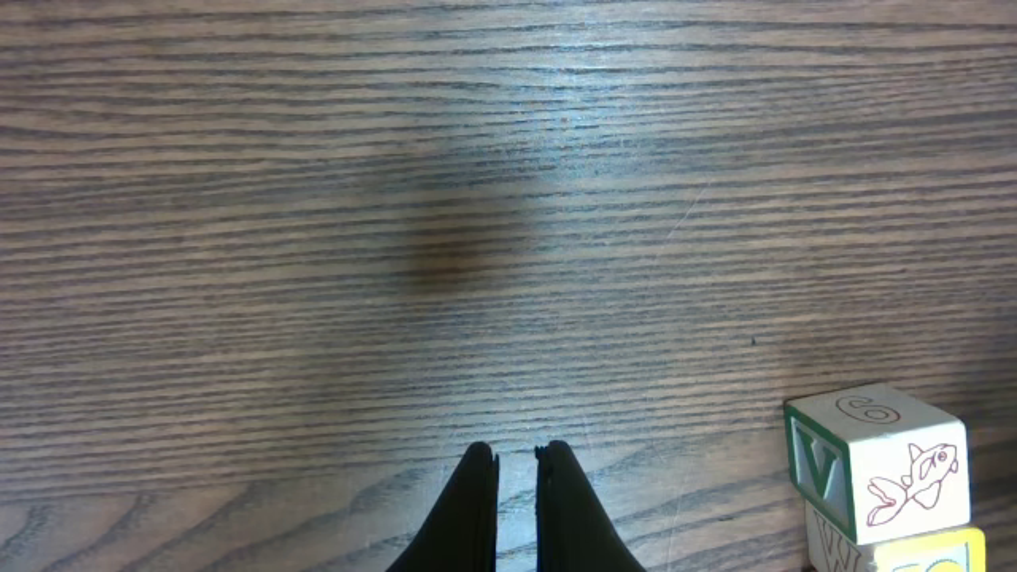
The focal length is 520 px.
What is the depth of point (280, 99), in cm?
13.6
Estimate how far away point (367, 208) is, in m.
0.14
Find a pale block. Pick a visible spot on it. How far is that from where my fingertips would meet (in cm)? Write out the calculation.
Where the fingertips would meet: pixel (505, 469), depth ≈ 9.5 cm
Pale block: pixel (877, 445), depth ≈ 12.7 cm
Forward = object depth − fingertip depth = 12.7 − 9.5 = 3.2 cm
Right of the fingertips ≈ 9.2 cm
Down from the fingertips ≈ 0.6 cm
Total distance = √(forward² + right² + down²) = √(3.2² + 9.2² + 0.6²) = 9.8 cm
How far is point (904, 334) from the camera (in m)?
0.15
